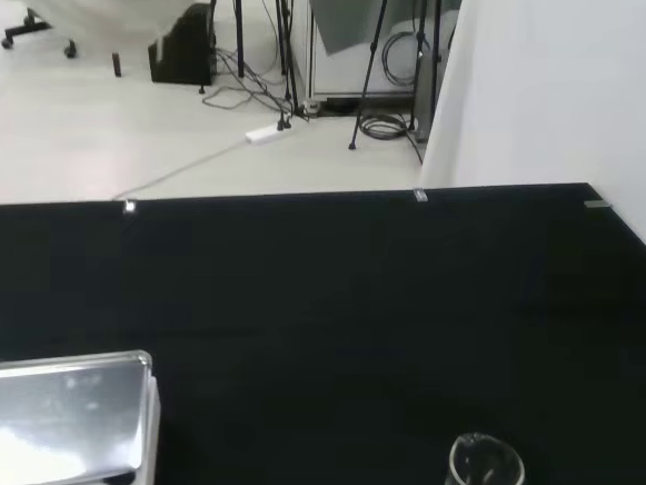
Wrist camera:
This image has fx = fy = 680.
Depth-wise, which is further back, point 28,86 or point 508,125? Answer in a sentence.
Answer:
Between point 508,125 and point 28,86, the one that lies farther from the camera is point 28,86.
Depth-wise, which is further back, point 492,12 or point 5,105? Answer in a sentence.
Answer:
Between point 5,105 and point 492,12, the one that lies farther from the camera is point 5,105.
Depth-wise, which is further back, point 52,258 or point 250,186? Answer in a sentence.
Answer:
Between point 250,186 and point 52,258, the one that lies farther from the camera is point 250,186.
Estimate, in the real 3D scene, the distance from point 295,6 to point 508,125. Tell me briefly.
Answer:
Straight-line distance, point 295,6 to point 508,125: 163 centimetres.
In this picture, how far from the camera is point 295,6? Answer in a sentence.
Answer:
The camera is separated from point 295,6 by 294 centimetres.
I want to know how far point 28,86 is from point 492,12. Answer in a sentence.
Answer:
The real-world distance between point 28,86 and point 492,12 is approximately 238 centimetres.
